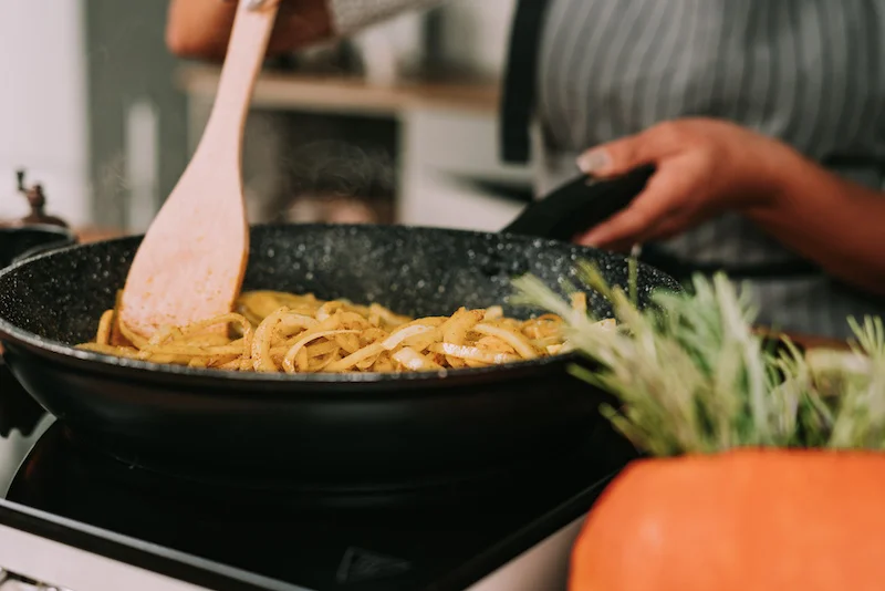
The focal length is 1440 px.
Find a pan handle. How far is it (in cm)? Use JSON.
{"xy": [579, 206], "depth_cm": 79.2}
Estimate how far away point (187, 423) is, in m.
0.58
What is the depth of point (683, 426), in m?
0.52
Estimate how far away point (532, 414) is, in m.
0.59
